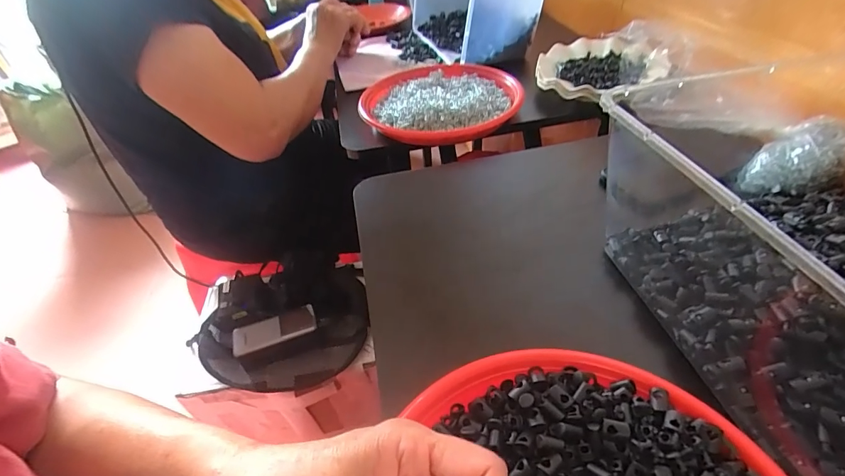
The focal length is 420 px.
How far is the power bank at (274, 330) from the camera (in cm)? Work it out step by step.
Edges: (232, 344), (315, 316)
True size ≈ 13.7 cm
Size in the image = √((315 - 232)² + (344 - 316)²) = 88 px
Distance from the camera = focal length × true size / size in the image = 420 × 13.7 / 88 = 65.4 cm
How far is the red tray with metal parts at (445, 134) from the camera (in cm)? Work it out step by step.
Edges: (357, 109), (524, 99)
True size ≈ 25.6 cm
Size in the image = √((524 - 357)² + (109 - 99)²) = 167 px
Distance from the camera = focal length × true size / size in the image = 420 × 25.6 / 167 = 64.4 cm
